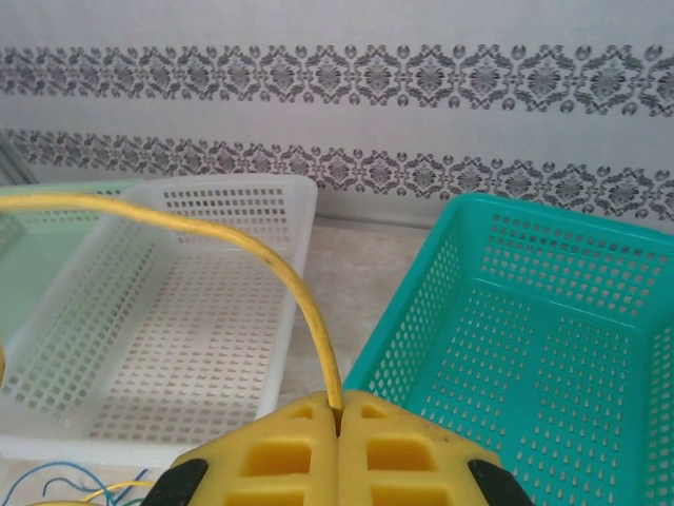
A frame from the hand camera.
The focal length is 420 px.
The teal basket located at (548, 317) has a depth from the camera of 45.8 centimetres.
In this photo, of the spot at (35, 236) and the spot at (428, 105), the more distant one is the spot at (35, 236).
The spot at (483, 259) has a depth from the camera of 48.7 centimetres.
The range from the camera to the spot at (335, 443) is 6.9 centimetres.
Seen from the camera, the spot at (268, 226) lies at a depth of 55.3 centimetres.
The scene depth at the spot at (189, 166) is 65.9 centimetres.
Along the camera's viewing axis, the spot at (163, 405) is 42.9 centimetres out.
